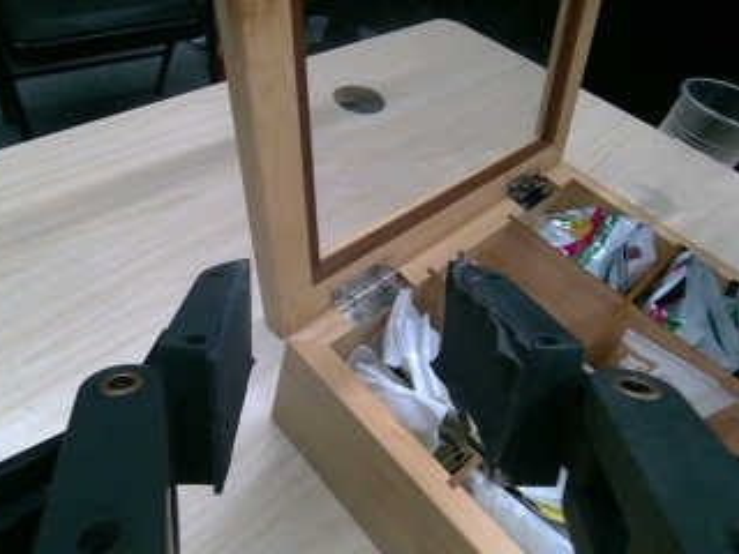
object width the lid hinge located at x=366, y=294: 18 millimetres.
